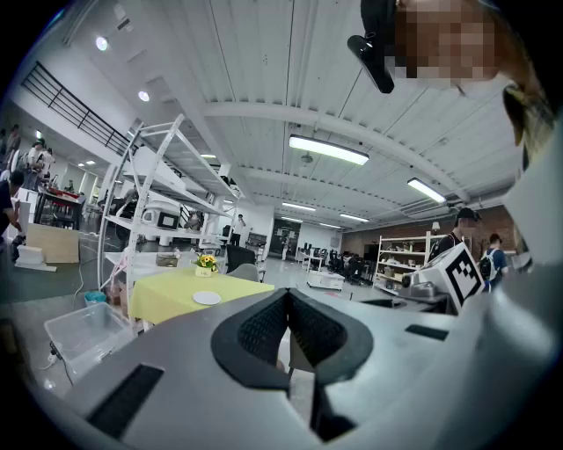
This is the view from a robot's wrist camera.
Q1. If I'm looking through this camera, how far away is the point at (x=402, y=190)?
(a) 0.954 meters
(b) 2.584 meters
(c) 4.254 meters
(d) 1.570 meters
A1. (b)

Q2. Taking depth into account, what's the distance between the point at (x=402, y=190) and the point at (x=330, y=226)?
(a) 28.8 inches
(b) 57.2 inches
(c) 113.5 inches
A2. (c)

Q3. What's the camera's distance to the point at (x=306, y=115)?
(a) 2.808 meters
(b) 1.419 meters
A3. (b)

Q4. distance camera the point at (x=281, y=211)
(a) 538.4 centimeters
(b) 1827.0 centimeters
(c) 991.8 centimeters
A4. (a)

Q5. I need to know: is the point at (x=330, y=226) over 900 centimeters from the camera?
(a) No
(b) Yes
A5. (a)

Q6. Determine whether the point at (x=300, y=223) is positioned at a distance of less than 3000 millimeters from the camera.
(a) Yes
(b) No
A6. (b)

